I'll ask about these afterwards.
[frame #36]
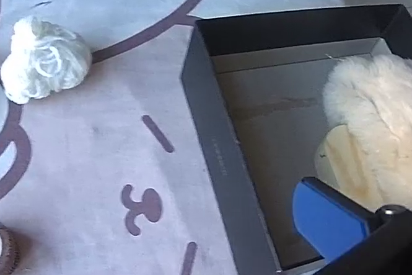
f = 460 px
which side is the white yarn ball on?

Left.

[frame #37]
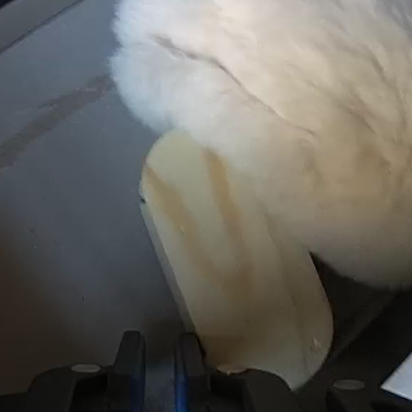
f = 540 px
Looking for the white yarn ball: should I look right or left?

Right.

